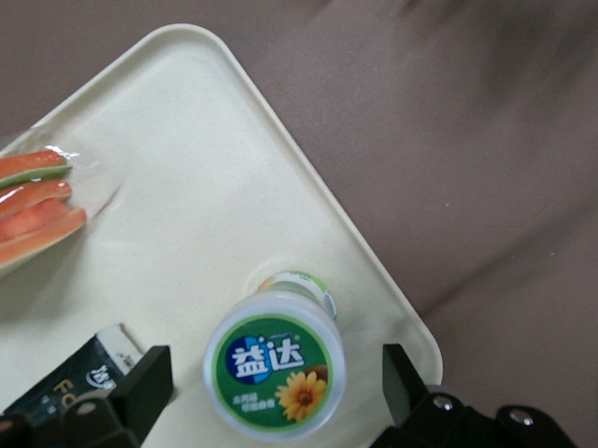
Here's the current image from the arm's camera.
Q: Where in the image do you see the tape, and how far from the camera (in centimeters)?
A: I don't see any tape in this image.
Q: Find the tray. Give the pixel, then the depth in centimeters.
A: (197, 187), 22cm
